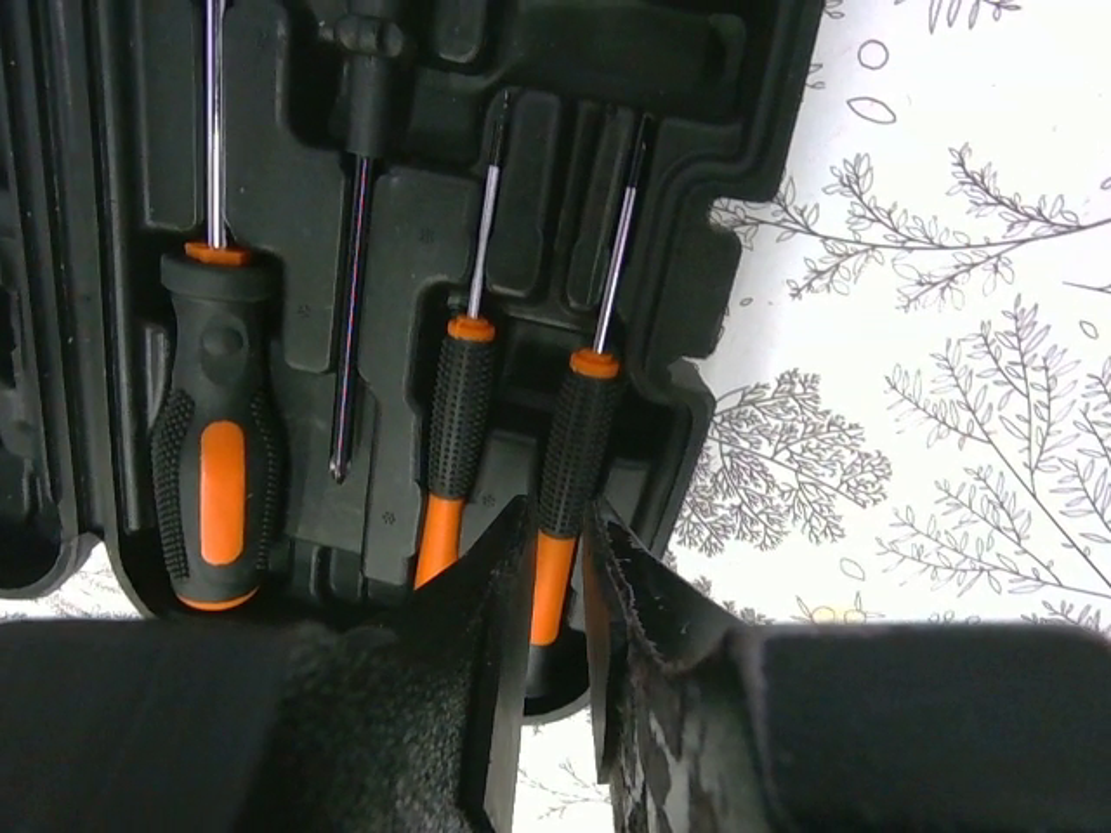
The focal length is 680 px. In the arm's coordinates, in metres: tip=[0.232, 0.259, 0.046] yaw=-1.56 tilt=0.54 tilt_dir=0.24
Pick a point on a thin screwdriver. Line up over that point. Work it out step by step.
Thin screwdriver: at (464, 373)
Spot straight below the gripper: (567, 480)
Gap right in the image ~ -0.026 m
Gap up in the image ~ 0.024 m
Image right, in the arm's axes = (cos(yaw), sin(yaw)) = (cos(-1.56), sin(-1.56)) = (0.011, -1.000)
Image up, in the arm's axes = (-sin(yaw), cos(yaw)) = (1.000, 0.011)
Move = gap right * image right + gap up * image up = -0.026 * (0.011, -1.000) + 0.024 * (1.000, 0.011) = (0.024, 0.026) m
Target = tip + move = (0.232, 0.259) + (0.024, 0.026) = (0.256, 0.285) m
Distance to move = sqrt(0.024**2 + 0.026**2) = 0.035 m
Already lined up (within 0.02 m)? 0.035 >= 0.02, so no
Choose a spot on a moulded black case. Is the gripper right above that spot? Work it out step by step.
Moulded black case: at (101, 146)
Spot straight below the gripper: (567, 480)
Gap right in the image ~ -0.106 m
Gap up in the image ~ 0.076 m
Image right, in the arm's axes = (cos(yaw), sin(yaw)) = (cos(-1.56), sin(-1.56)) = (0.011, -1.000)
Image up, in the arm's axes = (-sin(yaw), cos(yaw)) = (1.000, 0.011)
Move = gap right * image right + gap up * image up = -0.106 * (0.011, -1.000) + 0.076 * (1.000, 0.011) = (0.075, 0.107) m
Target = tip + move = (0.232, 0.259) + (0.075, 0.107) = (0.307, 0.366) m
Distance to move = sqrt(0.075**2 + 0.107**2) = 0.131 m
Lined up (within 0.02 m)? 0.131 >= 0.02, so no
